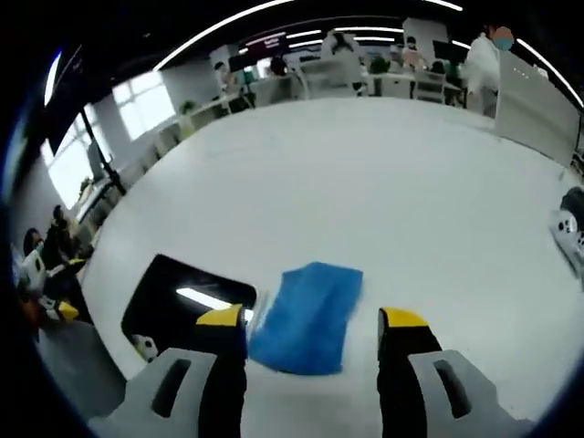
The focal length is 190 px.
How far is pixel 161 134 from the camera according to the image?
10.472 ft

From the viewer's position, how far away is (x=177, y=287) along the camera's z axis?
20.9 cm

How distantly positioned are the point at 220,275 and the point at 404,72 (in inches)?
156.82

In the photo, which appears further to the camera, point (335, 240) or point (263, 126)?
point (263, 126)

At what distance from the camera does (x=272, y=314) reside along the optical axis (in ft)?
0.523

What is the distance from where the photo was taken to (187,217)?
32.2 cm

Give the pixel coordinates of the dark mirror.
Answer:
(182, 301)

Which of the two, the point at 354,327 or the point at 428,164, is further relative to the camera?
the point at 428,164

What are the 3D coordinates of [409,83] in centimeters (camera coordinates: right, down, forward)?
(146.9, -190.6, 180.6)

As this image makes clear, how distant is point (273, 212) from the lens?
0.282 metres

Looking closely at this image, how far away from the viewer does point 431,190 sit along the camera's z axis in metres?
0.252

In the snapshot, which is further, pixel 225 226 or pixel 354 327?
pixel 225 226

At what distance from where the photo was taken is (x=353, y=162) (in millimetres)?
338

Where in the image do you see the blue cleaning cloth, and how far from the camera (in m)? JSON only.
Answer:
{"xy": [306, 315], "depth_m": 0.146}

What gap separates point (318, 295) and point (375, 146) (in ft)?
1.141

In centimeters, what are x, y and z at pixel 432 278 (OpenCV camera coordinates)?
(13.9, 6.0, 16.3)

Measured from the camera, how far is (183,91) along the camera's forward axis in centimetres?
369.2

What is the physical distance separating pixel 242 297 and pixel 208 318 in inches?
4.49

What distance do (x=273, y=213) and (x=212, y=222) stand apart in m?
0.109
